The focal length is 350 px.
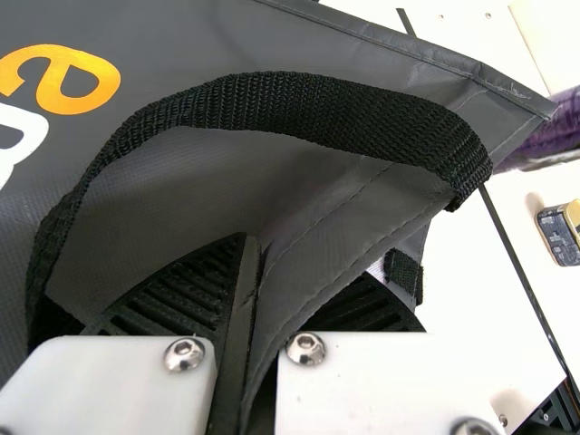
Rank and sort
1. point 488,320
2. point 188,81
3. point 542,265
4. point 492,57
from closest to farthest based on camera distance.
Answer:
1. point 188,81
2. point 488,320
3. point 542,265
4. point 492,57

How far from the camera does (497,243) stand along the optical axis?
1.642 feet

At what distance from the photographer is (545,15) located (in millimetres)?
648

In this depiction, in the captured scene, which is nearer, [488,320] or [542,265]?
[488,320]

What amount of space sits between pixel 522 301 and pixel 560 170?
275 millimetres

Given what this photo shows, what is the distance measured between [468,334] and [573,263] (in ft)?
0.755

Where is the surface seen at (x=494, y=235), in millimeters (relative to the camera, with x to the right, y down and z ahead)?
(293, 33, 502)

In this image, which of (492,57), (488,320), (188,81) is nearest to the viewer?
(188,81)

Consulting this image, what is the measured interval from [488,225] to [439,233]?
0.097m

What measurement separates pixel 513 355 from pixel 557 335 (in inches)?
4.08

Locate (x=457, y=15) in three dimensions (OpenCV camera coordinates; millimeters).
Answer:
(289, -339, 605)

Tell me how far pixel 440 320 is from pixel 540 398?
0.187 m

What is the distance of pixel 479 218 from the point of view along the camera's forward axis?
1.637 ft

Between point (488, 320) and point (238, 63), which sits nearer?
point (238, 63)

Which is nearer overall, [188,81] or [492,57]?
[188,81]

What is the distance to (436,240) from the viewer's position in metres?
0.457

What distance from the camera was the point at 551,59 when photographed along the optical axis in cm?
65.7

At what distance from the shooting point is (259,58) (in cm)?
26.8

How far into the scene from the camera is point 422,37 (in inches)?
21.76

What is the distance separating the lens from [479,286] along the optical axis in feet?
1.531

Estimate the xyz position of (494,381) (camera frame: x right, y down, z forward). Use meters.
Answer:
(0.256, 0.212, 0.438)

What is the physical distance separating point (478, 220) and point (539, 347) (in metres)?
0.193

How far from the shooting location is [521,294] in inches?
19.47
